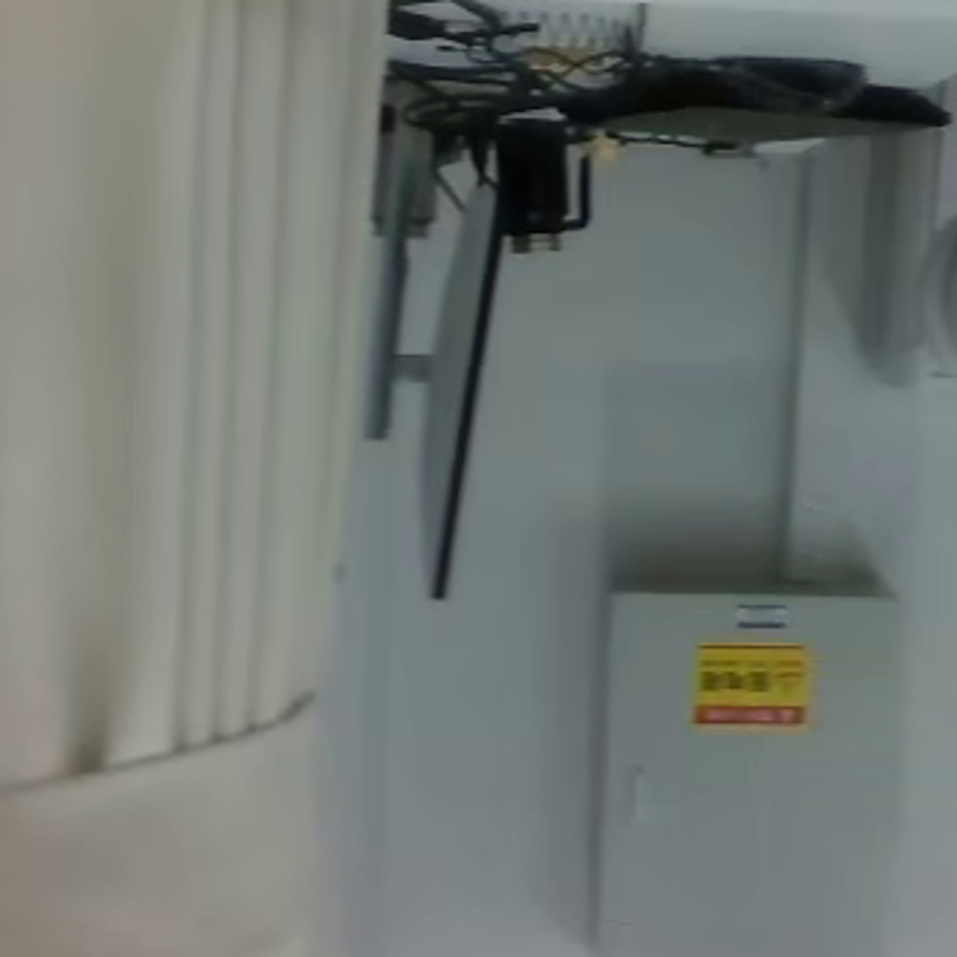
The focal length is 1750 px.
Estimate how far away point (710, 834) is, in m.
2.150
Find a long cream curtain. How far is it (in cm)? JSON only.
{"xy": [105, 442], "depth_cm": 61.9}
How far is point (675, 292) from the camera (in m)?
2.103
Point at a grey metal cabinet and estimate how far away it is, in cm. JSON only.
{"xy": [745, 791], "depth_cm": 214.3}
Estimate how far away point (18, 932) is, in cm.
64.0
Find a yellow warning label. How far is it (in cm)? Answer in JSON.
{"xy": [750, 684], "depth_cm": 212.6}
